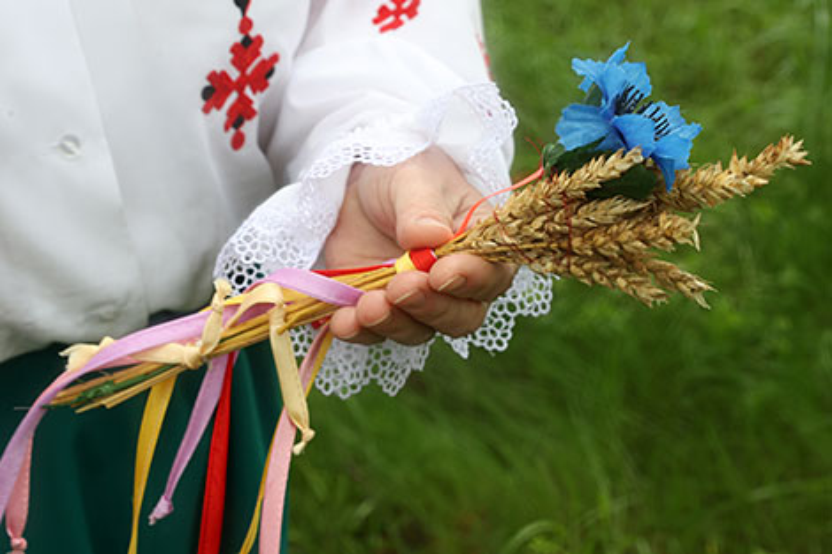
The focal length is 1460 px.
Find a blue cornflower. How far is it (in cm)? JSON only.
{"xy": [627, 115], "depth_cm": 55.6}
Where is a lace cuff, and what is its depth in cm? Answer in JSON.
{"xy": [321, 204], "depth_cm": 69.5}
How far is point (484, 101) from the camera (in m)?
0.69
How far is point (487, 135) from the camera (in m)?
0.70
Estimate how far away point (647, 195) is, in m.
0.58
